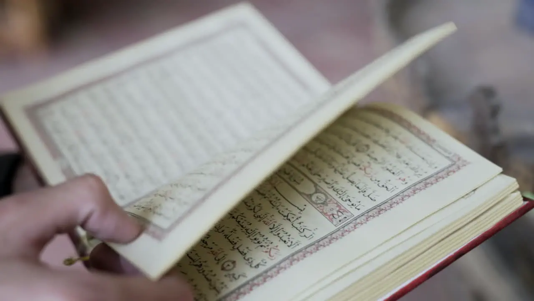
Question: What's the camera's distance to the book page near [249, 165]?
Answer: Around 12.0 inches.

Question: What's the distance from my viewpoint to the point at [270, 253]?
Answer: I'd estimate 12.8 inches.

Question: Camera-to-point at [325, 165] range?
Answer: Roughly 14.6 inches from the viewpoint.

